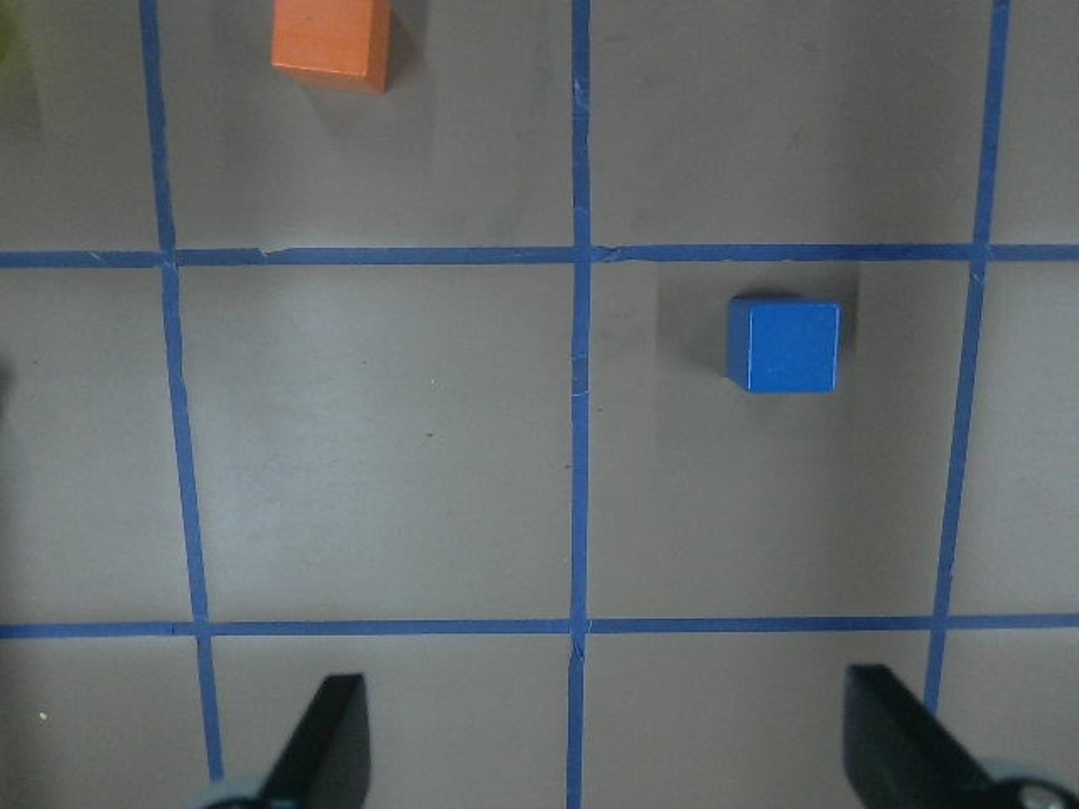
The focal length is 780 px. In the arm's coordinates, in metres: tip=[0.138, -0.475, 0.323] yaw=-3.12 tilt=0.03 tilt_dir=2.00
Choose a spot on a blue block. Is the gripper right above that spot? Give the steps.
Blue block: pixel (781, 337)
Spot straight below the gripper: (560, 430)
Offset right in the image ≈ 0.119 m
Offset up in the image ≈ 0.056 m
Image right, in the arm's axes = (cos(yaw), sin(yaw)) = (cos(-3.12), sin(-3.12)) = (-1.000, -0.022)
Image up, in the arm's axes = (-sin(yaw), cos(yaw)) = (0.022, -1.000)
Move = offset right × image right + offset up × image up = 0.119 × (-1.000, -0.022) + 0.056 × (0.022, -1.000) = (-0.118, -0.059) m
Goal = tip + move = (0.138, -0.475) + (-0.118, -0.059) = (0.020, -0.534) m
Distance to move = √((-0.118)² + (-0.059)²) = 0.132 m
Lined up (within 0.02 m)? 0.132 ≥ 0.02, so no
